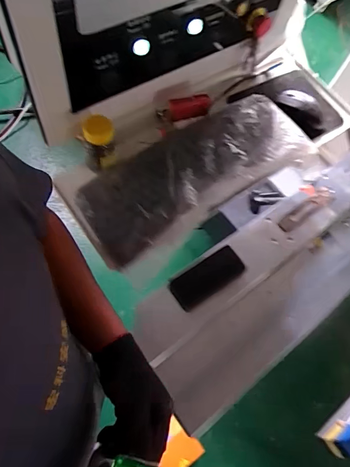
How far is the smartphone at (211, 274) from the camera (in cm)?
73.7
